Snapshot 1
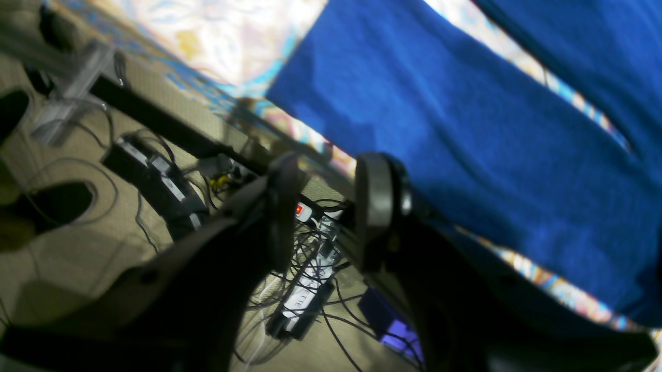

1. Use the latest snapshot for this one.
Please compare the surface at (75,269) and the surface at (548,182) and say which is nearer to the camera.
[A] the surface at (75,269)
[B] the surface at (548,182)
B
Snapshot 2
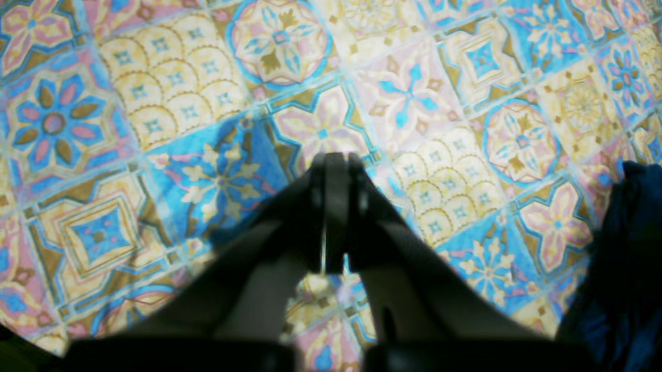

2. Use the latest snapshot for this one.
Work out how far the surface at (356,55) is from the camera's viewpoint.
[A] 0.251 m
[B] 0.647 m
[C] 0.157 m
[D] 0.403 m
A
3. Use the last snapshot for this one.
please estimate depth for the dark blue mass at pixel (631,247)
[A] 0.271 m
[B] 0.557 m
A
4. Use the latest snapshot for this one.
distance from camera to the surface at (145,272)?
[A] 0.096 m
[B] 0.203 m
B
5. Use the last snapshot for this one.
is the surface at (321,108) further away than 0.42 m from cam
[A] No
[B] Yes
A
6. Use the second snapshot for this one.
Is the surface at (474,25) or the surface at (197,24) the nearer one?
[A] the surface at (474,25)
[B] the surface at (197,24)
B
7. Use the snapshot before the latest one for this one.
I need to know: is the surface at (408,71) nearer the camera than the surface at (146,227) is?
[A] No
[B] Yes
B
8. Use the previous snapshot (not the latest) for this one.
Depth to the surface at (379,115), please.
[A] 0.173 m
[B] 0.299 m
A
